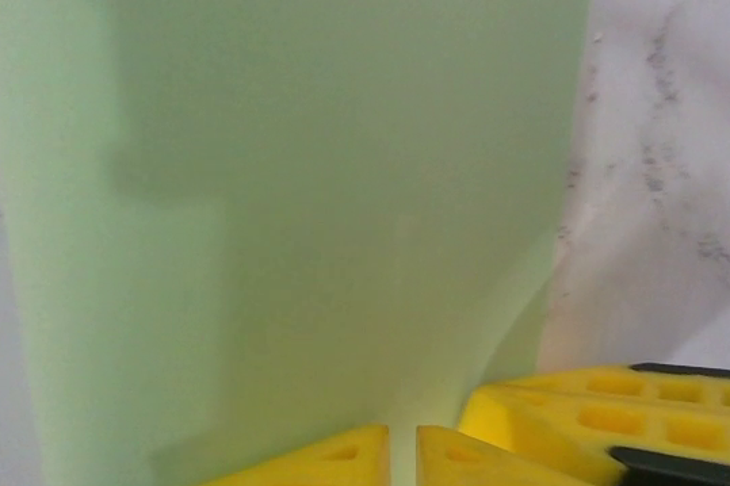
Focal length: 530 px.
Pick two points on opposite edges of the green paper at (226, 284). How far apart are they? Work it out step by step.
Actual span: about 9.1 cm
Opposite edges: (16, 284), (543, 284)
Span in pixels = 543 - 16 = 527 px
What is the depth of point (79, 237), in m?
0.071
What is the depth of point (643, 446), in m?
0.082
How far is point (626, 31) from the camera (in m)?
0.103
